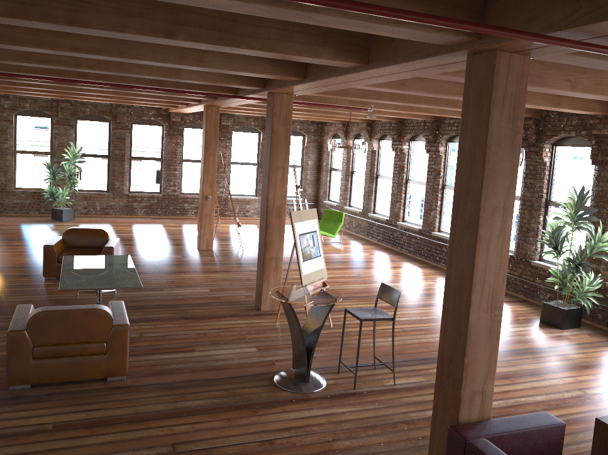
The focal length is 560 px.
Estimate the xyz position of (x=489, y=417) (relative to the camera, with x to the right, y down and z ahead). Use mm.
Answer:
(1304, 1333, 3976)

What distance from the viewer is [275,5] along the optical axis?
9.65 ft

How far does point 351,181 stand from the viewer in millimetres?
16212

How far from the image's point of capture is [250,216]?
17.4m

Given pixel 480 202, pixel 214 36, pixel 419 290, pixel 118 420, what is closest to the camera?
pixel 480 202

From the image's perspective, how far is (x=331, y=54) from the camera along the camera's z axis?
183 inches

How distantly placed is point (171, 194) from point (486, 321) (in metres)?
13.7

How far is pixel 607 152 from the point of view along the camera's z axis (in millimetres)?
8149

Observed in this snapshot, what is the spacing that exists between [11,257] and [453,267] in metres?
8.94

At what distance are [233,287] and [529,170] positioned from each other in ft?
17.9

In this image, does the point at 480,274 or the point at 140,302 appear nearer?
the point at 480,274

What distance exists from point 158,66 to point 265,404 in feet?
14.1

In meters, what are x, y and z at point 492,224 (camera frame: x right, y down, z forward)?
(1.26, -0.02, 3.72)

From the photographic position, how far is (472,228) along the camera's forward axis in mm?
3723

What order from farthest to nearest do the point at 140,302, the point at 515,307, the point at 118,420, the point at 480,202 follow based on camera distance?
the point at 515,307 > the point at 140,302 > the point at 118,420 > the point at 480,202

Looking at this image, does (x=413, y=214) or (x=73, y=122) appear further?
(x=73, y=122)

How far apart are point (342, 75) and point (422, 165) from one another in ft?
26.2

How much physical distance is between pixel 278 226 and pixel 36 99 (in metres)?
10.1

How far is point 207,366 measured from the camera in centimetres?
596

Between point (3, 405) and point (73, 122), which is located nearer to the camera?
point (3, 405)

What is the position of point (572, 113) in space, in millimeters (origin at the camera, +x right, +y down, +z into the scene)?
(4230, -1804, 8730)

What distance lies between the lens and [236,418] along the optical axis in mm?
4901

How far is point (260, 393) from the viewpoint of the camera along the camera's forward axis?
17.8 ft
